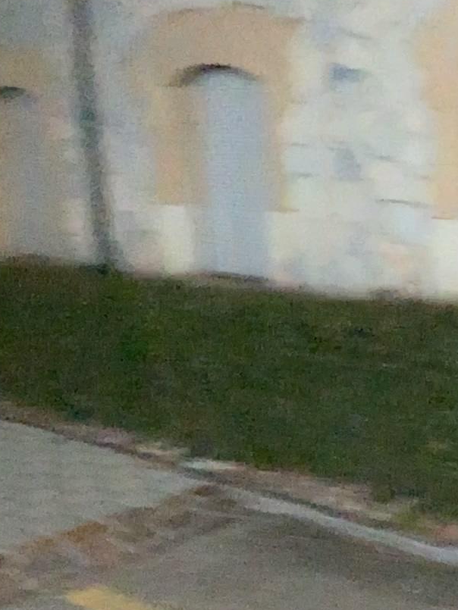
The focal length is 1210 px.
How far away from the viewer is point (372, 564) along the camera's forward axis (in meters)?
3.98

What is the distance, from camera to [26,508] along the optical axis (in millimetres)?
4744

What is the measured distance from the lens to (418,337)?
3931 mm

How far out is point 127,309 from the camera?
505cm

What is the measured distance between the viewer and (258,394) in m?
4.55

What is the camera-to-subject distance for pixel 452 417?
3.94m
